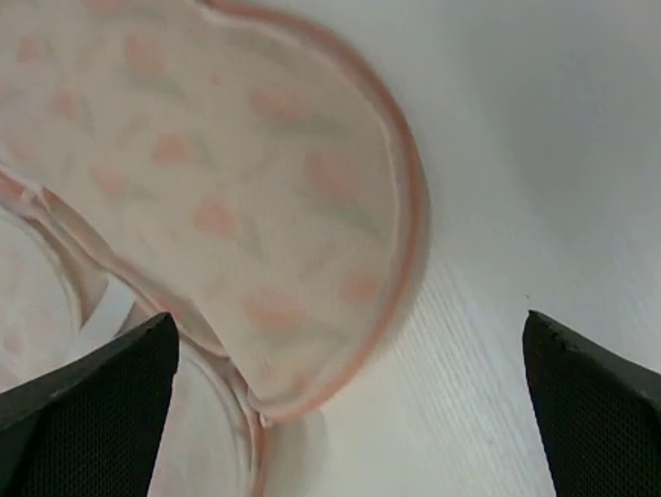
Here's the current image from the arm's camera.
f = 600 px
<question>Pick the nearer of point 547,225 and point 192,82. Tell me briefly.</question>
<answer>That's point 547,225.</answer>
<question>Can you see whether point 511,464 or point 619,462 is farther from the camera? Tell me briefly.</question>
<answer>Point 511,464 is more distant.</answer>
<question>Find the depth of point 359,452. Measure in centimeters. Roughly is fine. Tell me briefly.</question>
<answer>Looks like 31 centimeters.</answer>
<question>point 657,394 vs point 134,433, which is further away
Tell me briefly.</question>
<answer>It's point 134,433.</answer>
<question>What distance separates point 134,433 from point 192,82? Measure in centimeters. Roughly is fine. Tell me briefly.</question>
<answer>They're about 24 centimeters apart.</answer>
